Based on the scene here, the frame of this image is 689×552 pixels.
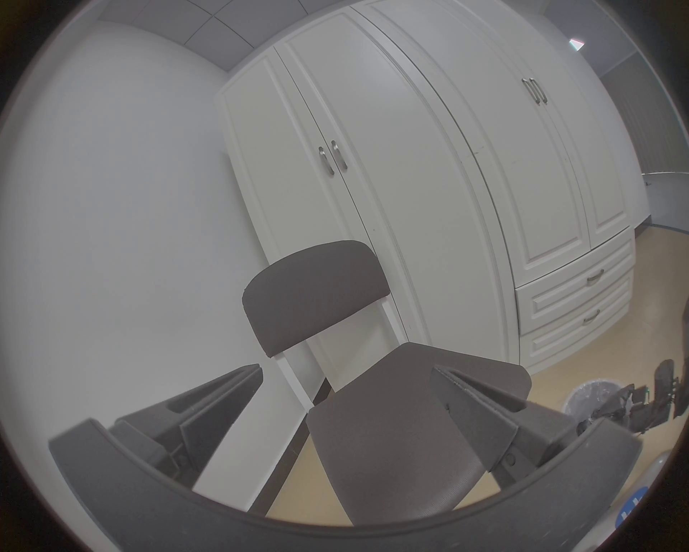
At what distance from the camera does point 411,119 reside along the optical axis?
0.443m

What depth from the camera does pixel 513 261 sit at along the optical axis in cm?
45.7

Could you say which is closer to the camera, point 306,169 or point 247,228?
point 306,169

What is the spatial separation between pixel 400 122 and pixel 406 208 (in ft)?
0.913

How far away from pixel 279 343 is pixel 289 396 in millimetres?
581

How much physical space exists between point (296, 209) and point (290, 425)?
3.076 feet

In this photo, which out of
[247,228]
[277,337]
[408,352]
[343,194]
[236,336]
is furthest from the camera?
[247,228]

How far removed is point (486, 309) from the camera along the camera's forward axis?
1.697 feet

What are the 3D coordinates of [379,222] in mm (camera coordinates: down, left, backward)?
(-166, -110, -554)

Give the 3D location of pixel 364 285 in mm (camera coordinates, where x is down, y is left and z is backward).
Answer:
(25, -58, -514)

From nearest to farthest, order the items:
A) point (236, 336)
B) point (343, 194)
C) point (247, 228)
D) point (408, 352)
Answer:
1. point (408, 352)
2. point (343, 194)
3. point (236, 336)
4. point (247, 228)

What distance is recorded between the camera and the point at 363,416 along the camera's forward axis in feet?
1.065

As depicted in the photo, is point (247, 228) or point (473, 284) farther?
point (247, 228)

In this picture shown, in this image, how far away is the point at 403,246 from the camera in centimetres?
55.2

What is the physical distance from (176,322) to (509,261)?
42.90 inches

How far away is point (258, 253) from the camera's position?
0.974 meters

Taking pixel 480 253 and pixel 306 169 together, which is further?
pixel 306 169

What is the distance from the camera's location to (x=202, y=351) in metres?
0.525

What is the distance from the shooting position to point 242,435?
0.499m

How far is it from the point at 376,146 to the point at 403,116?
134mm

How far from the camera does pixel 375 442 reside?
25.5cm

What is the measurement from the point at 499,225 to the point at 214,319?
1.032 m

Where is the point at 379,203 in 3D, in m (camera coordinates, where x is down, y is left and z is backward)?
(-0.222, -0.108, -0.540)
